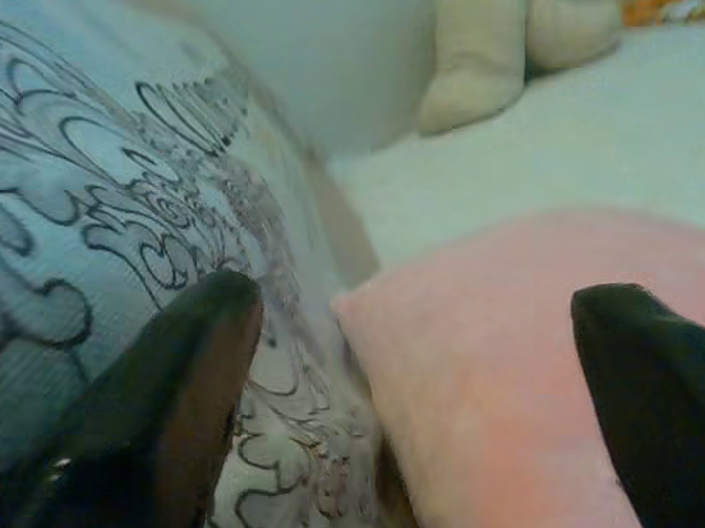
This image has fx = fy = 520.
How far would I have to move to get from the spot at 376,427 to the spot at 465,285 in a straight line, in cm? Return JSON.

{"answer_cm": 11.7}

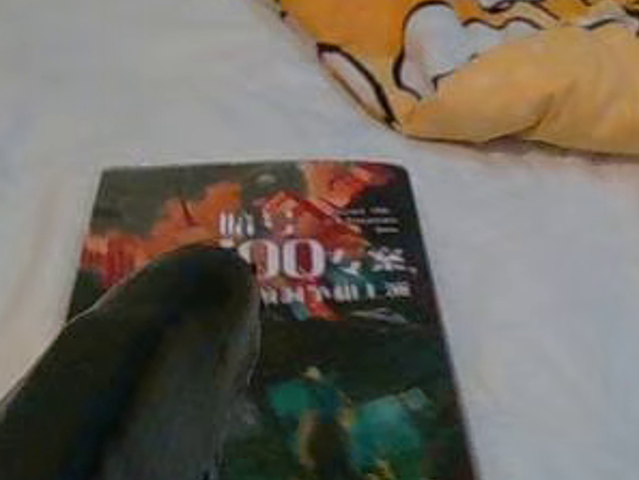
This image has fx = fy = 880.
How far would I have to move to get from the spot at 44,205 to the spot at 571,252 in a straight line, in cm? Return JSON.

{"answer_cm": 23.9}

